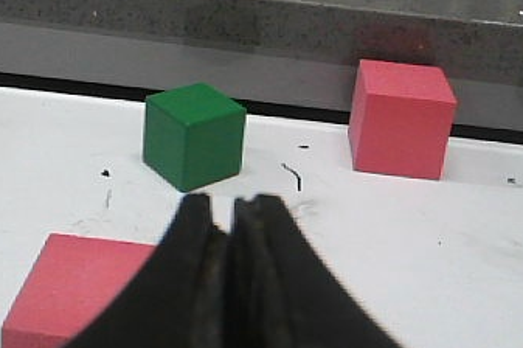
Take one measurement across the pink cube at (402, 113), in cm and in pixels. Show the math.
Real span ~ 8.1 cm
Opposite edges: (395, 175), (408, 64)
Span in the image = sqrt((408 - 395)**2 + (175 - 64)**2) = 112 px
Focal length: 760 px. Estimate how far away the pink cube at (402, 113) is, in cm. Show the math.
Depth = focal length * real span / span in the image = 760 * 8.1 / 112 = 55.0 cm
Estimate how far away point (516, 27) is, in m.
0.550
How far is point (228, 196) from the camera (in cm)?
48.0
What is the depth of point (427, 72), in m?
0.544
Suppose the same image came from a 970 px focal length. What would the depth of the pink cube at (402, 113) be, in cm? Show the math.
Depth = focal length * real span / span in the image = 970 * 8.1 / 112 = 70.2 cm
